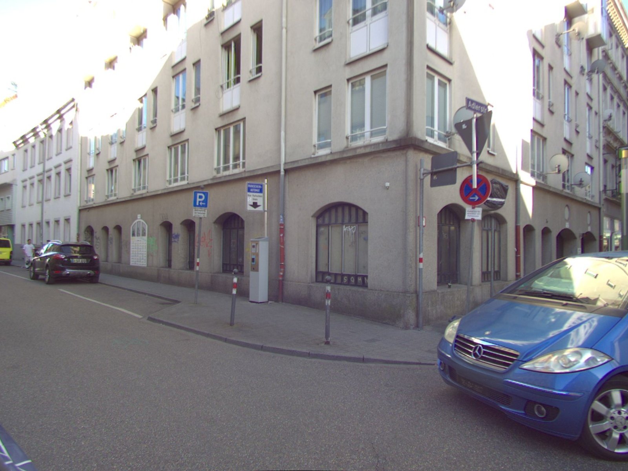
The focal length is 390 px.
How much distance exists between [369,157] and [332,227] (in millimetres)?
1874

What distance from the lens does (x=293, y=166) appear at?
9832 millimetres

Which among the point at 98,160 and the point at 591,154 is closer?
the point at 591,154

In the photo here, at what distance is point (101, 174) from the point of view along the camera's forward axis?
20145 millimetres

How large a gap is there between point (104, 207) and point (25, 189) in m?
18.1

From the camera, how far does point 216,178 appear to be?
483 inches

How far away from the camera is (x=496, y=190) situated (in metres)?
7.00

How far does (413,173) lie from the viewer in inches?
304

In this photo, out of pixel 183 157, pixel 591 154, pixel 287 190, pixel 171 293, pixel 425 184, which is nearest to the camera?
pixel 425 184

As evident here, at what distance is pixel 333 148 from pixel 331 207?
1.34 meters

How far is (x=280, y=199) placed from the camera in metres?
10.3

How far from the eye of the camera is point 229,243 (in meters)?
13.9

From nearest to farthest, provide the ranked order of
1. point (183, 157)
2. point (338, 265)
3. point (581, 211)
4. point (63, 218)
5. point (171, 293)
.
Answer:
point (338, 265) → point (171, 293) → point (183, 157) → point (581, 211) → point (63, 218)

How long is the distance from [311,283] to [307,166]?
2.82 m

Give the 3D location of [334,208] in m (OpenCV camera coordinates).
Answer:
(0.47, -0.63, 9.28)

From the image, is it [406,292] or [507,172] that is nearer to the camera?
[406,292]

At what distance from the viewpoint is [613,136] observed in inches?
807

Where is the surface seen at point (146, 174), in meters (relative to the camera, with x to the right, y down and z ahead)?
(-7.11, -2.50, 16.41)

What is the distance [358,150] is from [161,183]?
9.73 meters

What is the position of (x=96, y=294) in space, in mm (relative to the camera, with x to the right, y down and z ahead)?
(-6947, 1852, 12300)

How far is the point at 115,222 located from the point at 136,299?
8.38m

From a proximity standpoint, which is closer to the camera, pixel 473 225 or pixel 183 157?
pixel 473 225

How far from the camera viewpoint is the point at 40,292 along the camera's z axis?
41.6 feet
